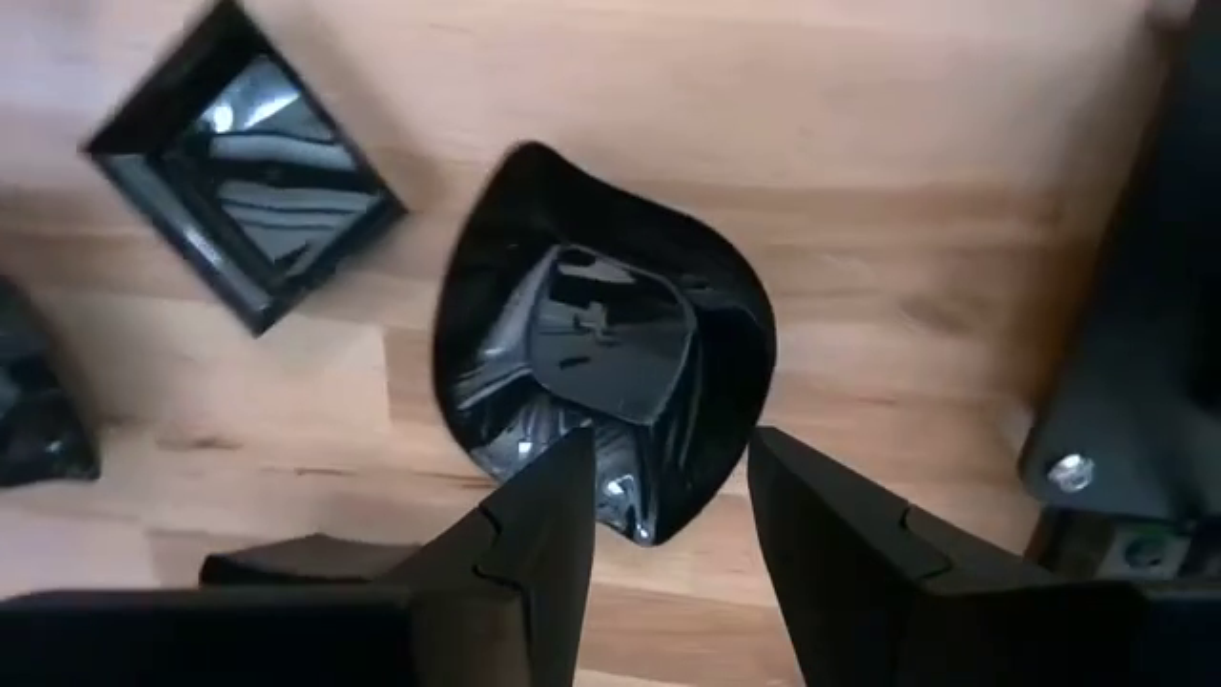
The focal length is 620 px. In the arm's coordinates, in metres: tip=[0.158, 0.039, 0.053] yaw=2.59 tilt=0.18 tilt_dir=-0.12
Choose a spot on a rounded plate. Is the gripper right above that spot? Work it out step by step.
Rounded plate: at (601, 353)
Spot straight below the gripper: (701, 306)
Offset right in the image ~ -0.025 m
Offset up in the image ~ -0.006 m
Image right, in the arm's axes = (cos(yaw), sin(yaw)) = (cos(2.59), sin(2.59)) = (-0.852, 0.524)
Image up, in the arm's axes = (-sin(yaw), cos(yaw)) = (-0.524, -0.852)
Move = offset right * image right + offset up * image up = -0.025 * (-0.852, 0.524) + (-0.006) * (-0.524, -0.852) = (0.024, -0.008) m
Target = tip + move = (0.158, 0.039) + (0.024, -0.008) = (0.182, 0.031) m
Length of the move = sqrt(0.024**2 + (-0.008)**2) = 0.025 m
Lined up (within 0.02 m)? 0.025 >= 0.02, so no
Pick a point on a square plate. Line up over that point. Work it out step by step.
Square plate: at (248, 163)
Spot straight below the gripper: (701, 306)
Offset right in the image ~ -0.125 m
Offset up in the image ~ 0.037 m
Image right, in the arm's axes = (cos(yaw), sin(yaw)) = (cos(2.59), sin(2.59)) = (-0.852, 0.524)
Image up, in the arm's axes = (-sin(yaw), cos(yaw)) = (-0.524, -0.852)
Move = offset right * image right + offset up * image up = -0.125 * (-0.852, 0.524) + 0.037 * (-0.524, -0.852) = (0.087, -0.097) m
Target = tip + move = (0.158, 0.039) + (0.087, -0.097) = (0.245, -0.058) m
Length of the move = sqrt(0.087**2 + (-0.097)**2) = 0.130 m
Lined up before moving (within 0.02 m)? 0.130 >= 0.02, so no
